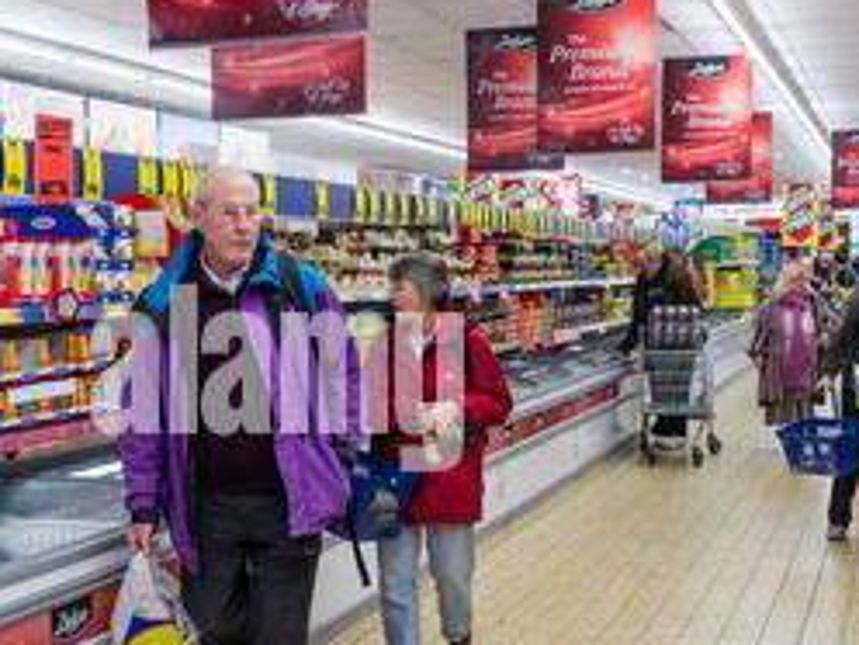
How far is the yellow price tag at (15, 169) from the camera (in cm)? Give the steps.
Endpoints: (14, 138), (15, 194)
True size ≈ 18.7 cm
Size in pixels = √((15 - 14)² + (194 - 138)²) = 56 px
Focal length ≈ 1490 px
Depth = focal length × true size / size in pixels = 1490 × 18.7 / 56 = 497.6 cm
